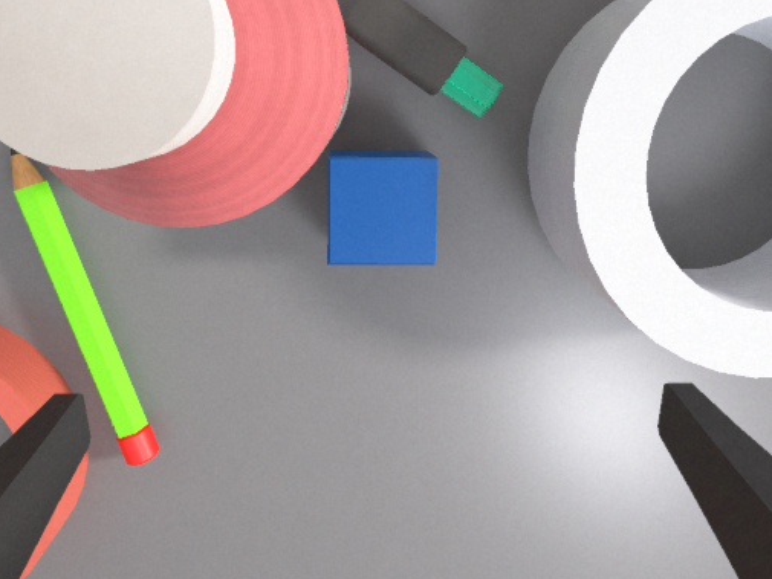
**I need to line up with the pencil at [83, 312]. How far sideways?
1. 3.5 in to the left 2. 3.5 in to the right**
1

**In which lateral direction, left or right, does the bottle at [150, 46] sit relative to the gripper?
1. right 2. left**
2

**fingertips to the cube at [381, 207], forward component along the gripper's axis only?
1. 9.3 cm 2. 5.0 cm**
1

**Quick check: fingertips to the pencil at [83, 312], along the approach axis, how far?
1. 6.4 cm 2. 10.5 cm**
2

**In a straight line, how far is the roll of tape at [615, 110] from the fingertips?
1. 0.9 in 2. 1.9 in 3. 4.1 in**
3

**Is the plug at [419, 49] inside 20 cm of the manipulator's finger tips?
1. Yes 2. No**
1

